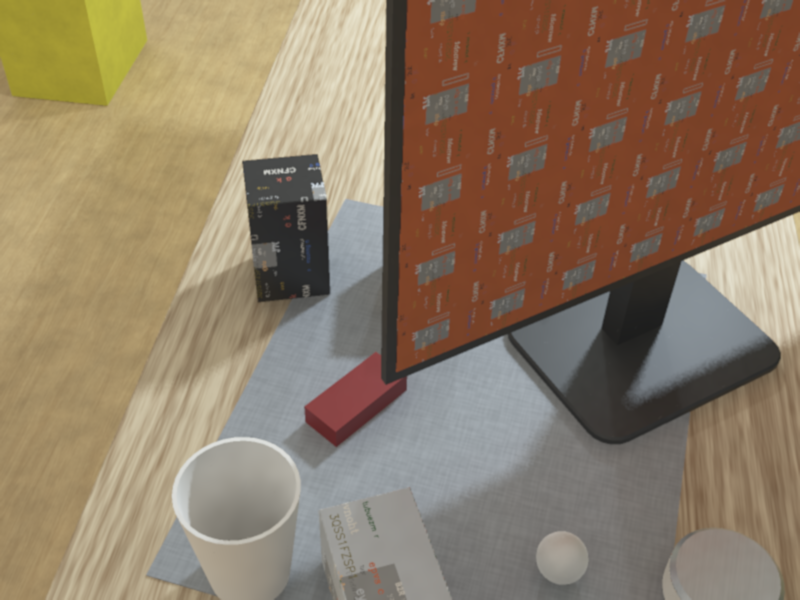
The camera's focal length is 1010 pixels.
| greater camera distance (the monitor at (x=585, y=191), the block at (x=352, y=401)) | The block |
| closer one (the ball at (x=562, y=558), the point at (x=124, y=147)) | The ball at (x=562, y=558) |
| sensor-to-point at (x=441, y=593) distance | 69.7 centimetres |
